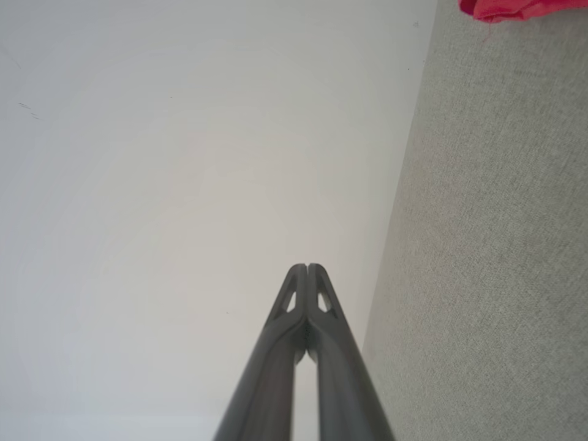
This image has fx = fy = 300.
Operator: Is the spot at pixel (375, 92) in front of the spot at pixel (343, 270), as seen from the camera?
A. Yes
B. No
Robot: A. Yes
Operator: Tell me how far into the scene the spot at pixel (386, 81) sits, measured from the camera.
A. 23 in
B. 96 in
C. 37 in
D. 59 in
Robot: A. 23 in
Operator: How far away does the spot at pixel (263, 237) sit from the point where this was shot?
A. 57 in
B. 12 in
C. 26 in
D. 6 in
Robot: C. 26 in
